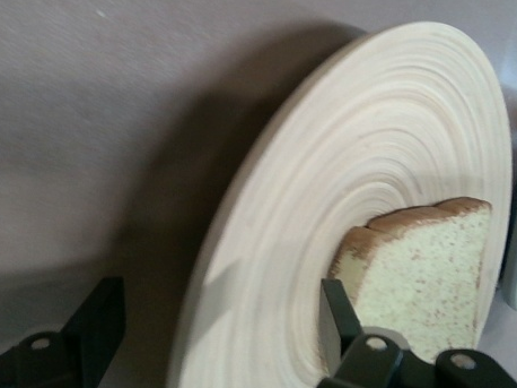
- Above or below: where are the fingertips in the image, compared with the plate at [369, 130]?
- below
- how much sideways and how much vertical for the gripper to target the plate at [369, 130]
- right: 7.1 cm, up: 6.5 cm
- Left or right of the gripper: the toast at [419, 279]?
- right
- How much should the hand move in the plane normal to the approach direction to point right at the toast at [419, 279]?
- right: 11.3 cm, down: 2.6 cm
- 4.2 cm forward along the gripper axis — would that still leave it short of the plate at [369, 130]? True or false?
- true
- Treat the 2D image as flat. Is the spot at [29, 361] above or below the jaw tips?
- below
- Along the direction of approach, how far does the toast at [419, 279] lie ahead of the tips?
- around 9.7 cm
